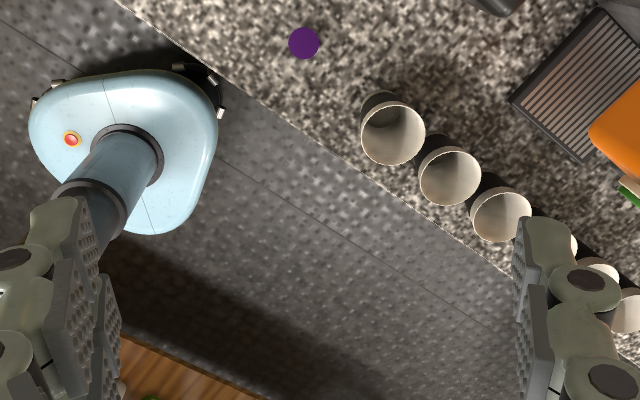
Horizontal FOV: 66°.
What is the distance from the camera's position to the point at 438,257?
190.3 centimetres

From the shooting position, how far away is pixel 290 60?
62.4 centimetres

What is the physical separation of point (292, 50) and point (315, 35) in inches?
1.27

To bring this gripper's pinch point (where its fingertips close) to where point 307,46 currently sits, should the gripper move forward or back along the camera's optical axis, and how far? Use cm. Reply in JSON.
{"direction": "forward", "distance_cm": 44.4}

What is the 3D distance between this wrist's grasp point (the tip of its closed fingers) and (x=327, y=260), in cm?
175.5

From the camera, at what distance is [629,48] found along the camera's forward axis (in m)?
0.615

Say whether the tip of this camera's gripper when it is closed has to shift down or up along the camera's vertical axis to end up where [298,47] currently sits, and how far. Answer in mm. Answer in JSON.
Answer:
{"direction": "up", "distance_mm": 197}

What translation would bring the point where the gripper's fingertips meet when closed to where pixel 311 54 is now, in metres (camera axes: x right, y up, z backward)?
(-0.007, 0.190, -0.449)

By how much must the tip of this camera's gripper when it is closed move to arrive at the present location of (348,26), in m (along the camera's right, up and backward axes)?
(0.038, 0.228, -0.462)

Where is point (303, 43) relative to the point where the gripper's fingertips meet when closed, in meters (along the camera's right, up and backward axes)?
(-0.017, 0.201, -0.442)

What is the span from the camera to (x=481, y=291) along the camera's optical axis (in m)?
1.996

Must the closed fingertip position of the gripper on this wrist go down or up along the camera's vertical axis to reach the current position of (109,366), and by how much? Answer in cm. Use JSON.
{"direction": "down", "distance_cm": 2.5}

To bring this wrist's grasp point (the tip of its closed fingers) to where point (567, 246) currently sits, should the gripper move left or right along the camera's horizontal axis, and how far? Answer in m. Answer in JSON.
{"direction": "right", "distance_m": 0.067}

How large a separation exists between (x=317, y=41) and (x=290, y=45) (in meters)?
0.032

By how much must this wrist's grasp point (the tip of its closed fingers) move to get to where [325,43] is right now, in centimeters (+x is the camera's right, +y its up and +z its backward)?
(1.0, 21.0, -47.1)

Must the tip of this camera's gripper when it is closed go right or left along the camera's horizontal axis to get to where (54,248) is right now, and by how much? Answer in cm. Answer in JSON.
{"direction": "left", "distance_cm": 5.8}

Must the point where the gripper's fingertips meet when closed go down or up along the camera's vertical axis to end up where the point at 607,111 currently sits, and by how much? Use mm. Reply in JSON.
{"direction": "up", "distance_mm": 97}

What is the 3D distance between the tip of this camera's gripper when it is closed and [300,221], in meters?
1.654

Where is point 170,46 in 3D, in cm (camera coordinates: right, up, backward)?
(-44.6, 45.8, -147.7)

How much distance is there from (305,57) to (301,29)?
0.033 metres
